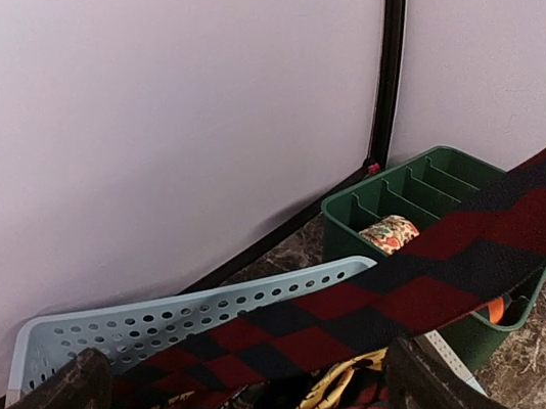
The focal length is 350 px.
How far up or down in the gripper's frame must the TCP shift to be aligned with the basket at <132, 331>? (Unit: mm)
Down 123 millimeters.
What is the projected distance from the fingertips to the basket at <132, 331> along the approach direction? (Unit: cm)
Around 11.9 centimeters.
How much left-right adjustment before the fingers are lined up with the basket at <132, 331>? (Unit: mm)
Left 89 millimeters.
